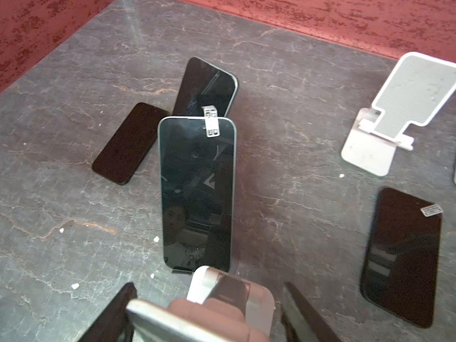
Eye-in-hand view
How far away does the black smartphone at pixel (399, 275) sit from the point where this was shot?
10.4 inches
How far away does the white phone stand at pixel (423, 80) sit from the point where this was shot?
10.6 inches
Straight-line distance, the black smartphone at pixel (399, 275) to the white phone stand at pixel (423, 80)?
8.7 inches
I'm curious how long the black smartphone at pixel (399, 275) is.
5.8 inches
